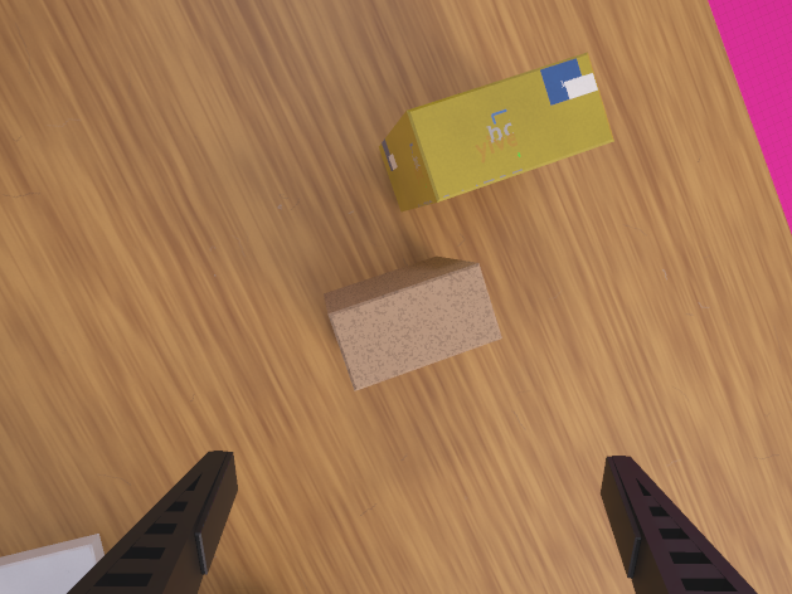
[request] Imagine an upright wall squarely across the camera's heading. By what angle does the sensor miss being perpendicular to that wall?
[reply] 9 degrees.
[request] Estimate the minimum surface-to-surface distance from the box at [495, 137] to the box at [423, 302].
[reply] 22mm.
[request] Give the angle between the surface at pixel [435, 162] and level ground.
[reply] 1 degree.
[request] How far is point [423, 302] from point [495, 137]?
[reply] 54mm.
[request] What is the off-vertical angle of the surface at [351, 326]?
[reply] 90 degrees.
